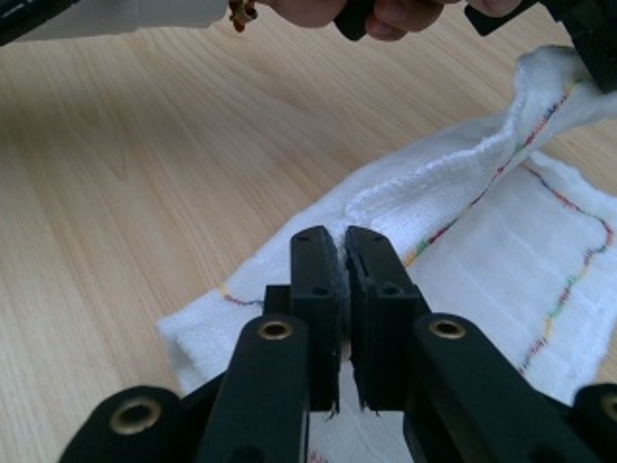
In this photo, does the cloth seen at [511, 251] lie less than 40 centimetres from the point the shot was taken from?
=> Yes
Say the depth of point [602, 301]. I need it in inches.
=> 9.0 inches
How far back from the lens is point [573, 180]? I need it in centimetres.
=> 27.9 centimetres
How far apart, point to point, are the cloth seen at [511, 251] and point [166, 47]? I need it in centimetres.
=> 27.0 centimetres
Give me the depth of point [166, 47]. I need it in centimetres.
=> 30.3 centimetres
